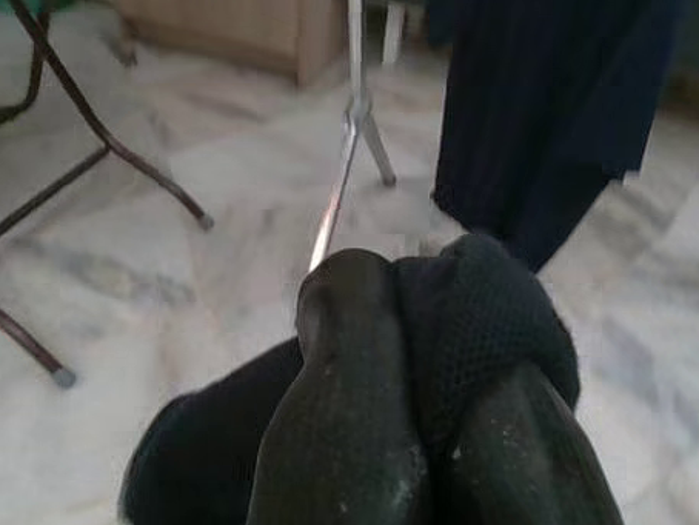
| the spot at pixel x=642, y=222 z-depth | 135 centimetres |
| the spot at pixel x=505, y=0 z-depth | 80 centimetres |
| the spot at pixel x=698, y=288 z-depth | 121 centimetres |
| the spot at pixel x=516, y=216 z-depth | 86 centimetres |
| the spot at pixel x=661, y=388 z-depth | 103 centimetres |
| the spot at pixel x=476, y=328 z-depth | 7 centimetres |
